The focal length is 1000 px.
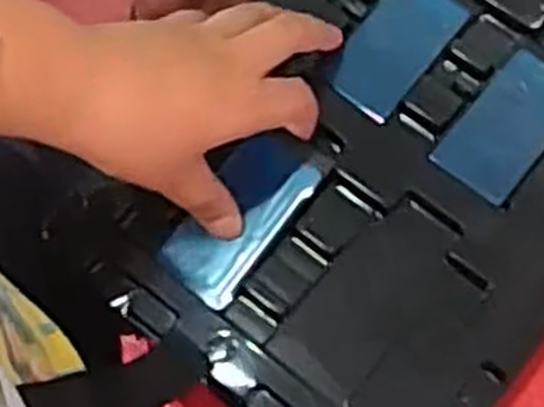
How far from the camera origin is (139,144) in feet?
1.312

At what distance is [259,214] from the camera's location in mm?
478

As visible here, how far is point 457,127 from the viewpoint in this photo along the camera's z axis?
0.490 m

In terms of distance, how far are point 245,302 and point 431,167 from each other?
0.112m

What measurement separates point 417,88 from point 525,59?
2.24 inches

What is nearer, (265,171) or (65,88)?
(65,88)

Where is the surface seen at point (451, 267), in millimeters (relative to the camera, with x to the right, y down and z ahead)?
(85, 31, 470)

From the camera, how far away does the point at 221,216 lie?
46.4 centimetres

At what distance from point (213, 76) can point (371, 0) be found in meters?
0.135

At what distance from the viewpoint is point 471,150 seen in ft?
1.594

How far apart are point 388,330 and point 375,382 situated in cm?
2.5

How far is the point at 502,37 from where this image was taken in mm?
502

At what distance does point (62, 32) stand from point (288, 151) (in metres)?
0.146

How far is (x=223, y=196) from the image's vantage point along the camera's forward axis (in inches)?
17.99

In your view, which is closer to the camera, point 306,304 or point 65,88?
point 65,88

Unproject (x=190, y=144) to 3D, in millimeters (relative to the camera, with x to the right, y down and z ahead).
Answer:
(-34, -25, 417)

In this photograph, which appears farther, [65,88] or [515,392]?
[515,392]

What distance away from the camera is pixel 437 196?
481 millimetres

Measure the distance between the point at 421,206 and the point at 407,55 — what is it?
0.081 meters

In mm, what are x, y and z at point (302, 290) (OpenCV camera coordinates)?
(15, 41, 472)

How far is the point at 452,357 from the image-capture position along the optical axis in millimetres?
455
